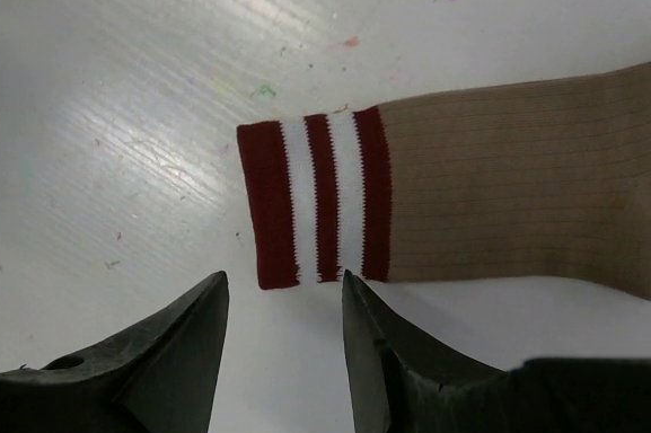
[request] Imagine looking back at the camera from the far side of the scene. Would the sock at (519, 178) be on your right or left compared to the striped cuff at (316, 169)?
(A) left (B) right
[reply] (A)
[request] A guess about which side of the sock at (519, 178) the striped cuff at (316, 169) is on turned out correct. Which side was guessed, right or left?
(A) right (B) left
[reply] (B)
